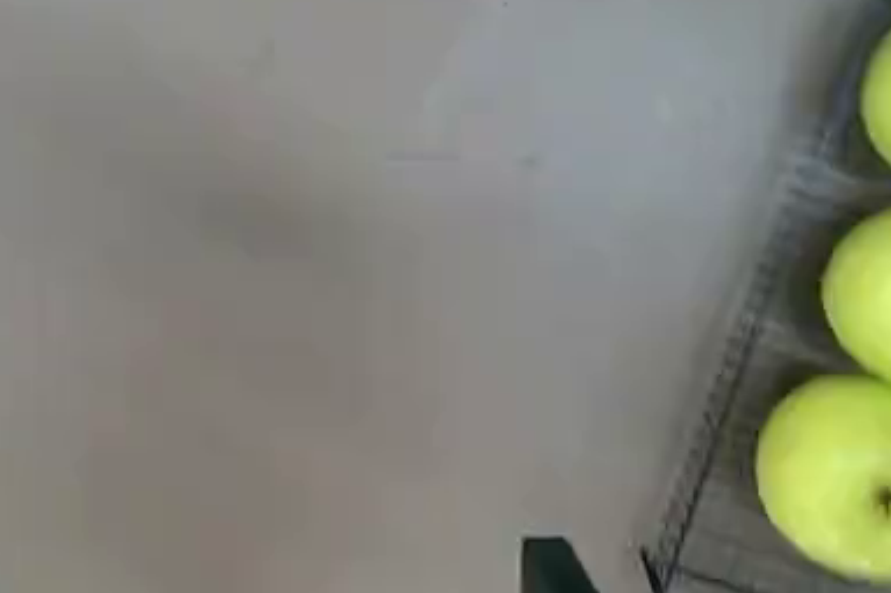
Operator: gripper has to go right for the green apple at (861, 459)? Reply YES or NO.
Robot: YES
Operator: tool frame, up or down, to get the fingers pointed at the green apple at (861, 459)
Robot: down
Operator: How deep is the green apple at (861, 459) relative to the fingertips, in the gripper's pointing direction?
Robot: 0.315 metres
